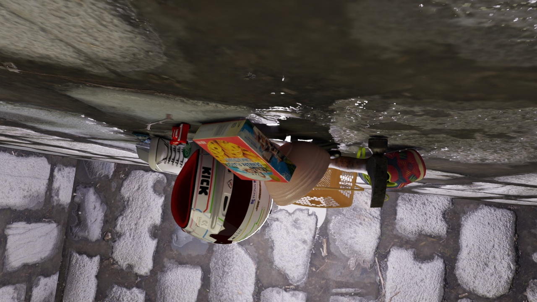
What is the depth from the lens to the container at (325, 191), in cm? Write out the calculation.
Edges: (293, 203), (363, 189)
Physical size across the line of sight ≈ 19.2 cm
Size in the image = √((363 - 293)² + (203 - 189)²) = 71 px
Focal length ≈ 380 px
Depth = focal length · physical size / size in the image = 380 · 19.2 / 71 = 102.8 cm
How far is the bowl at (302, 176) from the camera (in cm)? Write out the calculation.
Edges: (310, 142), (283, 205)
Physical size across the line of sight ≈ 14.1 cm
Size in the image = √((310 - 283)² + (205 - 142)²) = 69 px
Depth = focal length · physical size / size in the image = 380 · 14.1 / 69 = 77.7 cm
